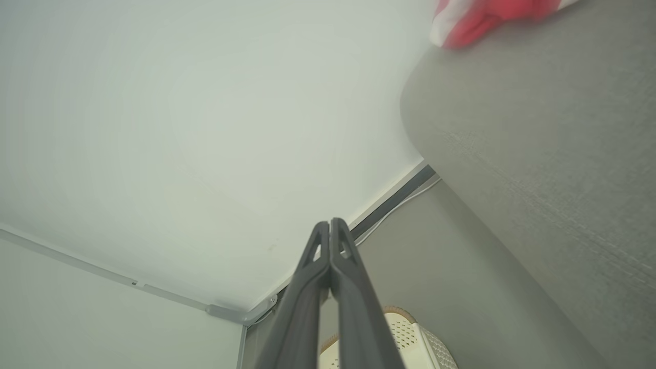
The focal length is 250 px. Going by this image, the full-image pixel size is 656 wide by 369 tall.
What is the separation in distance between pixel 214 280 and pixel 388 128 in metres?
0.83

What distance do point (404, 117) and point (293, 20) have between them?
311 millimetres

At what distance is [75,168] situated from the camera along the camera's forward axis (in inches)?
25.19

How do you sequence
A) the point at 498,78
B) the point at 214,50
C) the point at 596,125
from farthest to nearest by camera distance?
1. the point at 214,50
2. the point at 498,78
3. the point at 596,125

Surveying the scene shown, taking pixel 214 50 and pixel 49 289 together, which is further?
pixel 49 289

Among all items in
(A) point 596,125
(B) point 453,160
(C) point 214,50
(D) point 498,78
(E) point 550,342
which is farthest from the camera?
(C) point 214,50

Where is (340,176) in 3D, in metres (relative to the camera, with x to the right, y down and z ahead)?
(0.040, -0.084, 0.761)

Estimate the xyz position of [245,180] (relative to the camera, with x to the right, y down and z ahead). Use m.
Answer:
(-0.237, -0.067, 0.730)

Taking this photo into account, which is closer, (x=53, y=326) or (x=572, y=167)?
(x=572, y=167)

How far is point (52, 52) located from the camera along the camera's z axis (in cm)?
48.6

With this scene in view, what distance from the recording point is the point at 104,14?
0.47m

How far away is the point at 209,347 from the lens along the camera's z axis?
0.91 meters

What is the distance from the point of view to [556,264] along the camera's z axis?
0.19 m

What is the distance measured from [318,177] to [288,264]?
397mm

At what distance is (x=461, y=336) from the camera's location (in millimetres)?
493

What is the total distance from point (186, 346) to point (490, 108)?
3.510 ft

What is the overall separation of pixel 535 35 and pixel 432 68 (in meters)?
0.17

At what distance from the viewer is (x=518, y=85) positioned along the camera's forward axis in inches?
9.13

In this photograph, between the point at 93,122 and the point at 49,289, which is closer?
the point at 93,122

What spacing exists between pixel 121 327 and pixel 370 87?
1014mm

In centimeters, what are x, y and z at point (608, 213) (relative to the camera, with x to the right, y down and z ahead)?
(17.5, 0.6, 14.8)

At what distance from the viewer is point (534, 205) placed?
0.20 m

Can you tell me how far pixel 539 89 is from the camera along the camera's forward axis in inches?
8.34
